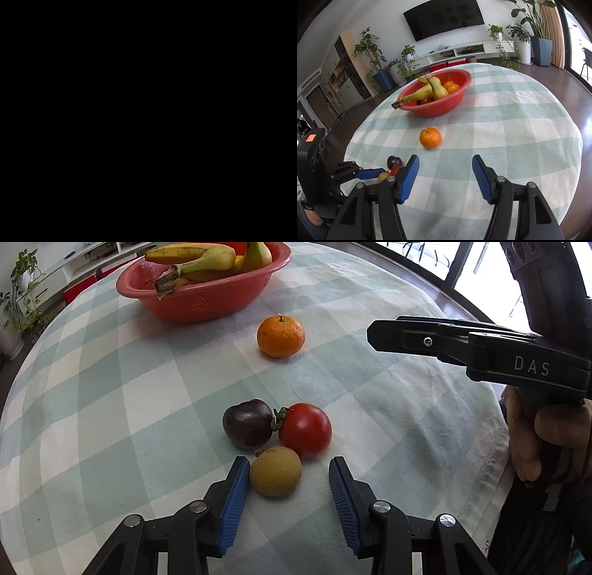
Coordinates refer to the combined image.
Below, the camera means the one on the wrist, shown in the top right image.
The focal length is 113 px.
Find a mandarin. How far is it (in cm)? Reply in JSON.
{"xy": [430, 138], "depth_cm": 18.4}
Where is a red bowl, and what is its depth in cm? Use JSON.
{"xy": [444, 107], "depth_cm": 22.6}
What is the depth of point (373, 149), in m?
0.250
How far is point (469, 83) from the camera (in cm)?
21.3
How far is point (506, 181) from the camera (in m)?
0.068
